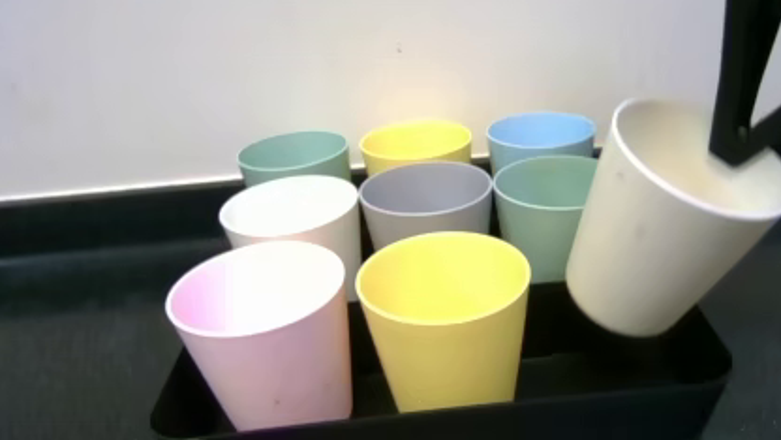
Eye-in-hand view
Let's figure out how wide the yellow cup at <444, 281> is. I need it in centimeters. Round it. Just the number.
6
